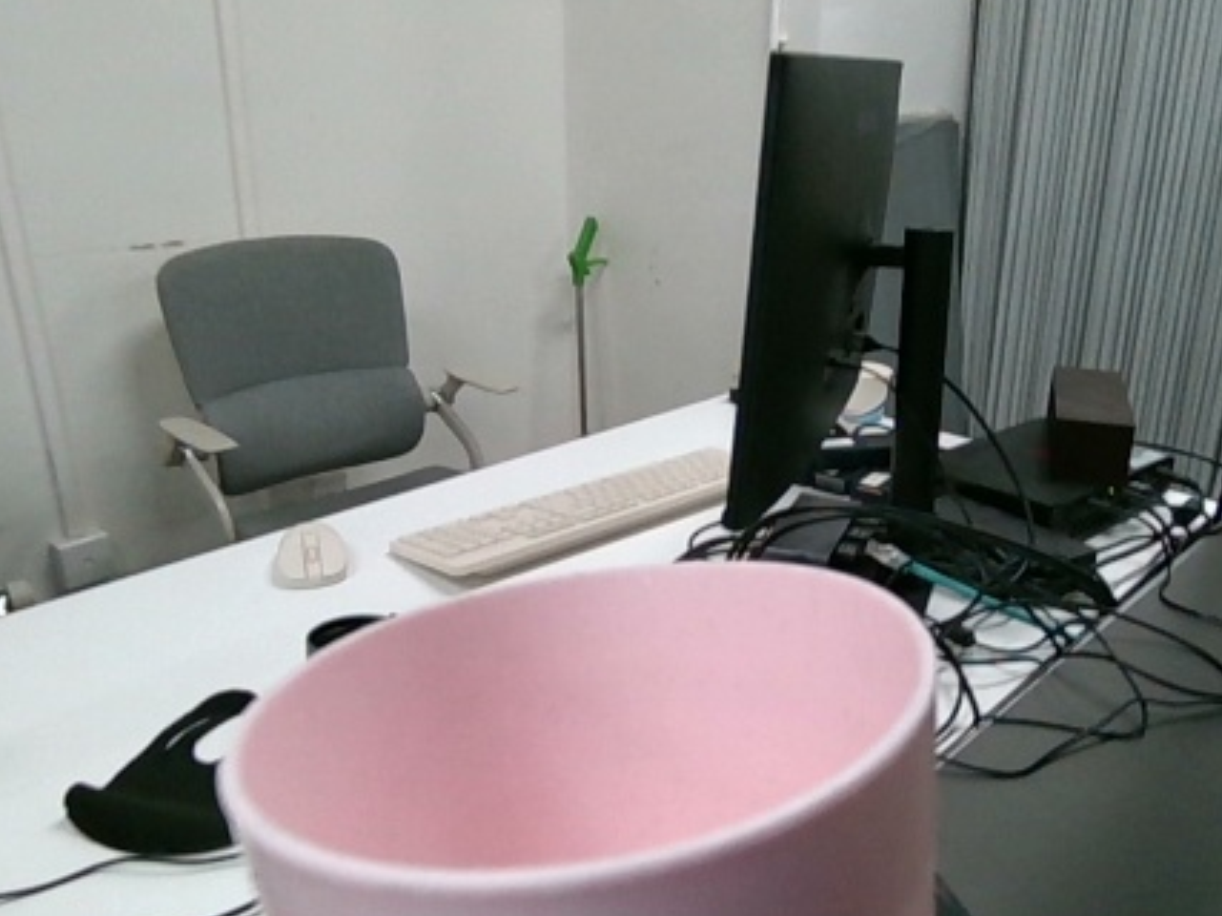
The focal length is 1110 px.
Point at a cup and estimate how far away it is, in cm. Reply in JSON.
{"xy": [593, 868], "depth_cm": 8.5}
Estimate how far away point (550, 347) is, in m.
2.76
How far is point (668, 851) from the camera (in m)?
0.09
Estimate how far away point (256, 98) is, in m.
2.05
